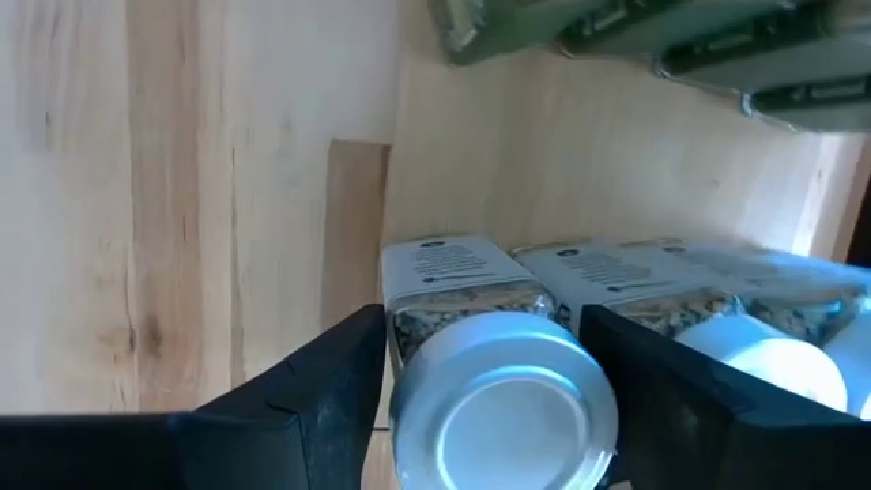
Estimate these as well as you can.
To bring the tool in line with the white lid at <410, 388>, nudge it left.
